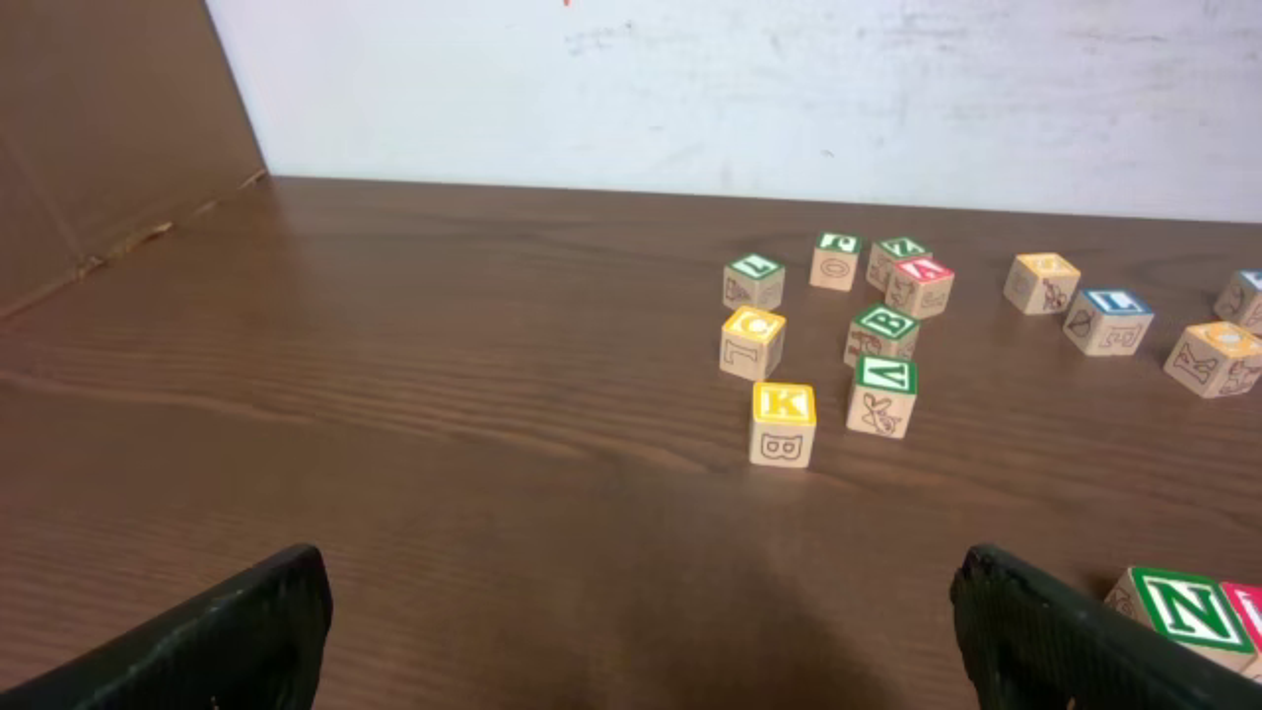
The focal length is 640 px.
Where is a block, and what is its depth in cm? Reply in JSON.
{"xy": [781, 426], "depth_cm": 31.0}
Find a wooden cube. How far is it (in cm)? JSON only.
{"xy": [882, 393], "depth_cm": 32.6}
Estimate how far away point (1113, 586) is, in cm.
26.5
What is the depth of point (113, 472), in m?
0.335
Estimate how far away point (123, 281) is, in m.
0.504
